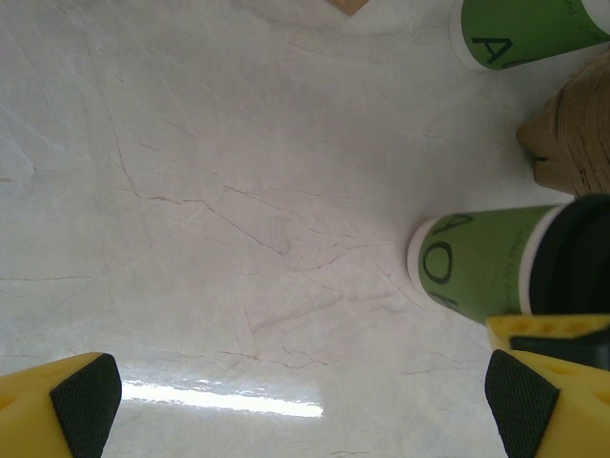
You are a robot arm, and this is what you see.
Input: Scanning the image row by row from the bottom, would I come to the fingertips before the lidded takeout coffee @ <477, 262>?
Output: yes
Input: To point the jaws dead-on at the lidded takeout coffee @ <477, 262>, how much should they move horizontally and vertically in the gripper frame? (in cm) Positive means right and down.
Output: [9.6, 3.3]
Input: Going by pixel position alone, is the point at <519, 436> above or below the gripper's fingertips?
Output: below
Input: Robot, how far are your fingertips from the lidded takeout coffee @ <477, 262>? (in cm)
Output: 14.8
